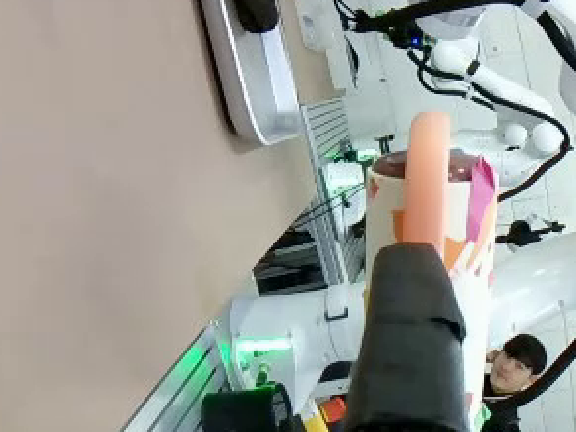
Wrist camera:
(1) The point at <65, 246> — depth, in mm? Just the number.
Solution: 398
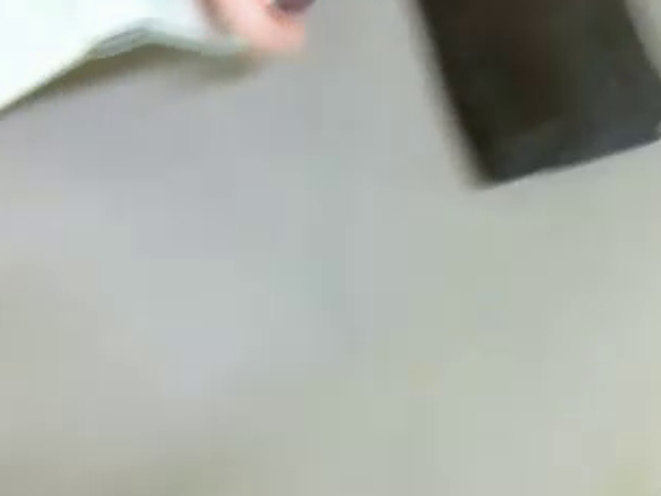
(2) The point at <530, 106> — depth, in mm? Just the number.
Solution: 401
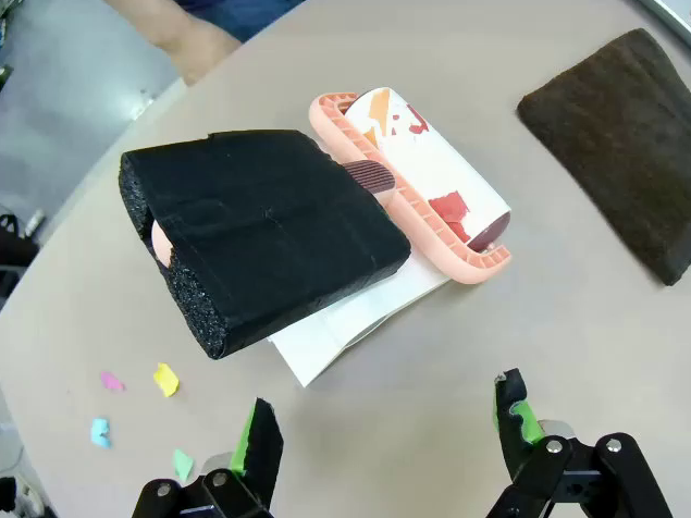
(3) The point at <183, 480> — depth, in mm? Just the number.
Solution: 241
